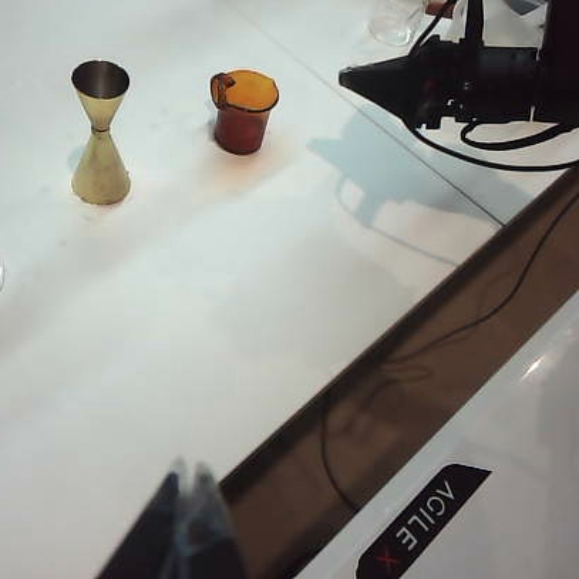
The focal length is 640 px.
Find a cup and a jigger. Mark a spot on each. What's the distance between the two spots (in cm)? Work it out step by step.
Cup: at (245, 94), depth ≈ 63.4 cm
Jigger: at (100, 81), depth ≈ 50.5 cm
Gap in the image plane ≈ 11.4 cm
Depth gap = 63.4 − 50.5 = 12.9 cm
Total distance = √(gap in the image plane² + depth gap²) = √(11.4² + 12.9²) = 17.2 cm
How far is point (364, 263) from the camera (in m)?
0.594
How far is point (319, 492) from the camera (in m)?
1.176
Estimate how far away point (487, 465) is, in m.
0.502
